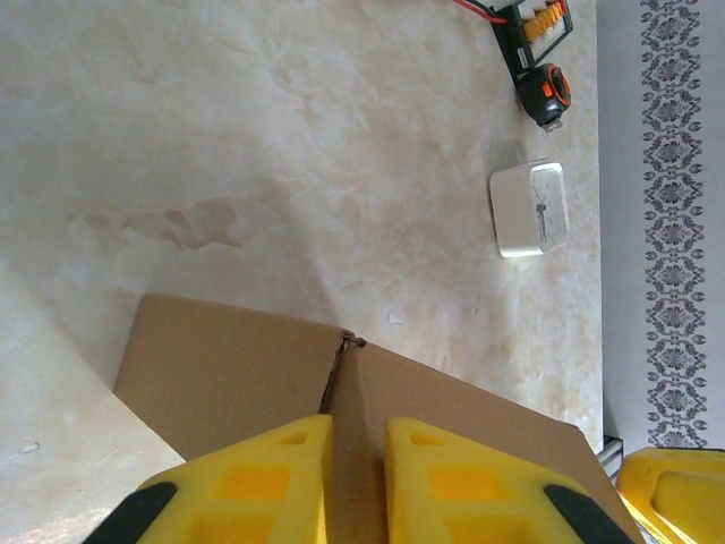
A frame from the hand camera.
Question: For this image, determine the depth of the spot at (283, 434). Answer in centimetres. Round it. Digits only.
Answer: 8

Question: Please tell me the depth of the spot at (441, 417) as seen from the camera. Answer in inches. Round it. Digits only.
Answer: 5

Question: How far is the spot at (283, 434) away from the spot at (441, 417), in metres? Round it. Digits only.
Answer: 0.05

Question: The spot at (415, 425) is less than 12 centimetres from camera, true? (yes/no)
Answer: Yes.

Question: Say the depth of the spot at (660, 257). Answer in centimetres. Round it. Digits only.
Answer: 65

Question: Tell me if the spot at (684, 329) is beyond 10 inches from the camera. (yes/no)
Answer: Yes.

